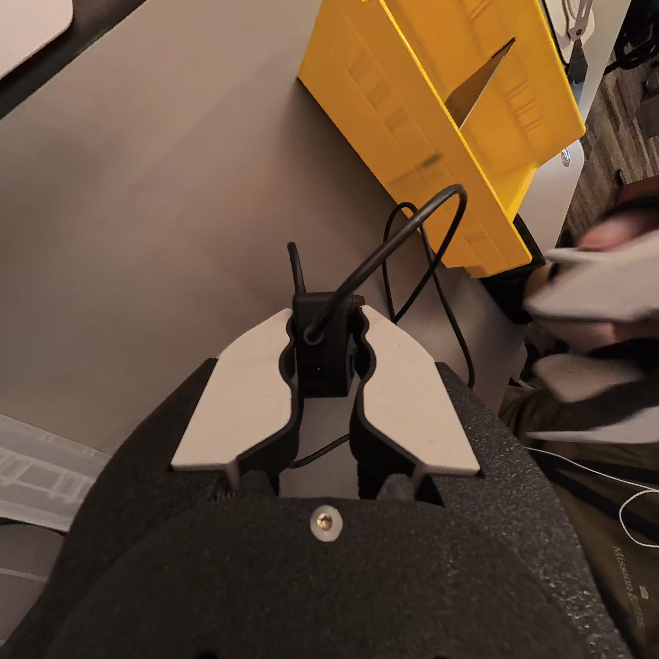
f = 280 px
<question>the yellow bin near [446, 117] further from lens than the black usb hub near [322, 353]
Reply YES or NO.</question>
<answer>YES</answer>
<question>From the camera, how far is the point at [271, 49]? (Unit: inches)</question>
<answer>Maybe 9.7 in.</answer>
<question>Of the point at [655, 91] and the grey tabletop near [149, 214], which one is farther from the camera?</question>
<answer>Looks like the point at [655, 91].</answer>
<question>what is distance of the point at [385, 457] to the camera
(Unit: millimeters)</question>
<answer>It's 68 mm away.</answer>
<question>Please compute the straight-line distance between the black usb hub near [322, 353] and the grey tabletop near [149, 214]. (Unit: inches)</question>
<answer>7.1 in or so.</answer>
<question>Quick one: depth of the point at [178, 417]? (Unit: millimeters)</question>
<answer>Approximately 73 mm.</answer>
